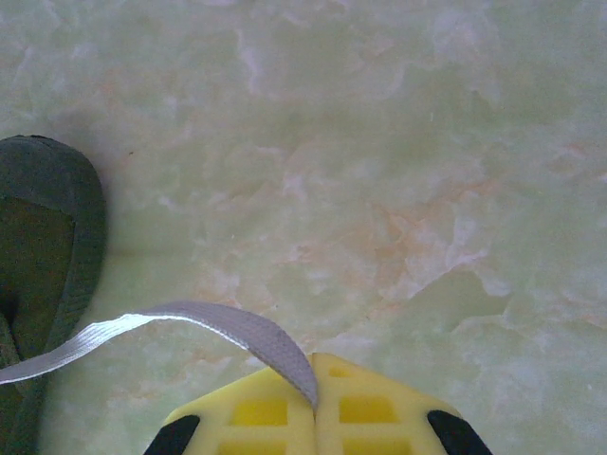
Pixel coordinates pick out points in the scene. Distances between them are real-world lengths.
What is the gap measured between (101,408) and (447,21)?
30.5 centimetres

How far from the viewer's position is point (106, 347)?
0.755ft

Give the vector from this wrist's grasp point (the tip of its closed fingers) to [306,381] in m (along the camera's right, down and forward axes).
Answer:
(-0.002, -0.006, -0.019)

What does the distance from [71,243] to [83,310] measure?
55mm

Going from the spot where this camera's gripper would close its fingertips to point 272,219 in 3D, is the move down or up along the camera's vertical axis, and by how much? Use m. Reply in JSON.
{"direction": "up", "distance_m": 0.041}

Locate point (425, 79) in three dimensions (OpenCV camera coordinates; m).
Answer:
(0.065, -0.081, 0.200)

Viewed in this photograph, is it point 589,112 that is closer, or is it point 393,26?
point 589,112

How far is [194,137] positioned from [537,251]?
200 mm

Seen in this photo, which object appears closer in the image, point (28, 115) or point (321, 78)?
point (321, 78)

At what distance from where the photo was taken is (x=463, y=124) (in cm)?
19.4

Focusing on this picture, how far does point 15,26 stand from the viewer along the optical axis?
26.0 cm

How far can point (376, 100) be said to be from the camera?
204mm

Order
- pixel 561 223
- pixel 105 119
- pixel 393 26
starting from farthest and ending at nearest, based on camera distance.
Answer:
pixel 105 119
pixel 393 26
pixel 561 223

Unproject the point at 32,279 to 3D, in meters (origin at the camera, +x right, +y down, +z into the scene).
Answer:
(-0.154, 0.029, 0.206)

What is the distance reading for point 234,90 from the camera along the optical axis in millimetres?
222

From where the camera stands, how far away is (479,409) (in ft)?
0.605

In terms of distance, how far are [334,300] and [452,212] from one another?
7.8cm

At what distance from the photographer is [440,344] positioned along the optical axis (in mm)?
190

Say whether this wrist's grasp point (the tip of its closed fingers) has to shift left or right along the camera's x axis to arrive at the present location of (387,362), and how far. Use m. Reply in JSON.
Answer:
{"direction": "right", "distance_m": 0.041}

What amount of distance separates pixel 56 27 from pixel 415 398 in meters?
0.317

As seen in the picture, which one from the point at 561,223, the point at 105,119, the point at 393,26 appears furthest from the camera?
the point at 105,119

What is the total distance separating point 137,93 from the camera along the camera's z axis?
23.6 cm

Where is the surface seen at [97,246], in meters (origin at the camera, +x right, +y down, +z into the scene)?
(-0.128, 0.011, 0.224)

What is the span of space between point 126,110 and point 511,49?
22.9 centimetres

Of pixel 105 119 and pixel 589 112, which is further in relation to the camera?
pixel 105 119

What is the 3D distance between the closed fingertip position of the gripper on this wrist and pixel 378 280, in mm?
112

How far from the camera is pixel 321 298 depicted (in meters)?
0.204
